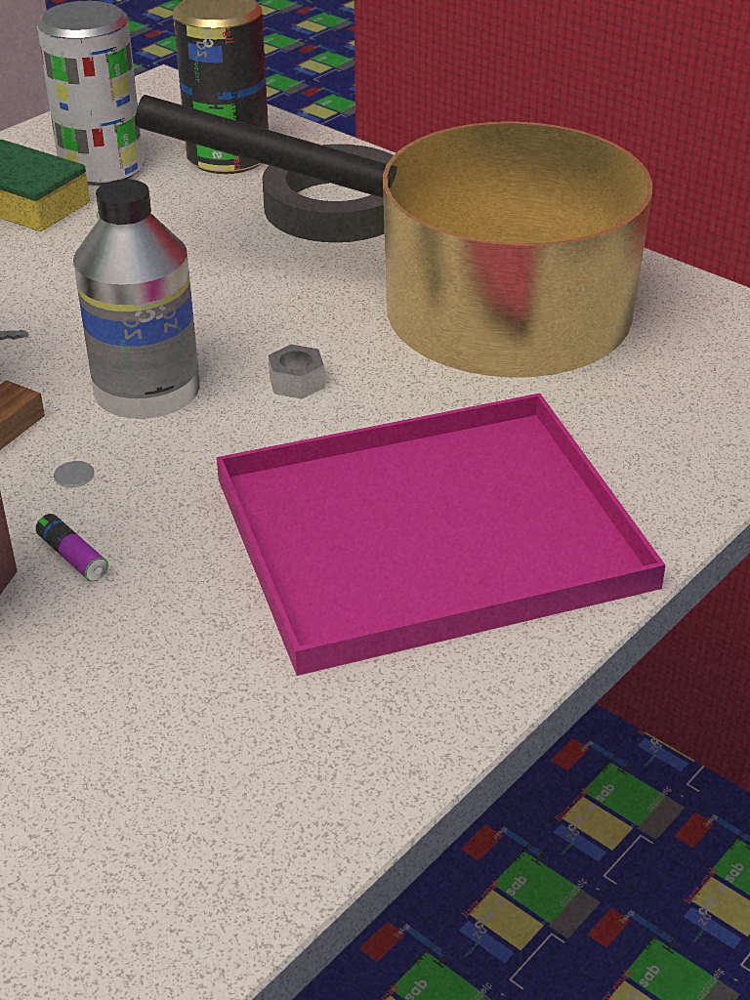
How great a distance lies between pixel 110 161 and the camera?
1.12m

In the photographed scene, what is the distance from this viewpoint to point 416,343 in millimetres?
945

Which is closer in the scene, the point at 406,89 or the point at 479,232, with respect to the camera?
the point at 479,232

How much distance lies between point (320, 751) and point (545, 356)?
1.105 feet

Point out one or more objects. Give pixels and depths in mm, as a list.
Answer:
- pot (483, 198): 1026 mm
- bottle (136, 308): 845 mm

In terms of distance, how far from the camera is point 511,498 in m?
0.83

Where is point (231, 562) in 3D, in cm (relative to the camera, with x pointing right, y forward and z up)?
(-7.7, 79.0, -3.4)

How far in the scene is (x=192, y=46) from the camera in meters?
1.08

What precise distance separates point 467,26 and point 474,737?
0.91 m

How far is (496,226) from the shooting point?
1.04 m

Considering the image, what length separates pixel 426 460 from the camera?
85.5 cm

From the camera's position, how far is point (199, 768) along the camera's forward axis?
2.229 feet

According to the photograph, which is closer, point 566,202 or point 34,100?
point 566,202

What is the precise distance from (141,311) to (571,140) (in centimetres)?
33.0

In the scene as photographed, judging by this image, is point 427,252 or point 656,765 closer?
point 427,252

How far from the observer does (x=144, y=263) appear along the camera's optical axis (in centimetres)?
83.6

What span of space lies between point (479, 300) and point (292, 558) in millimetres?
214

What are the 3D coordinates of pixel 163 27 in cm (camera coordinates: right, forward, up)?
(-49.7, 345.7, 110.9)
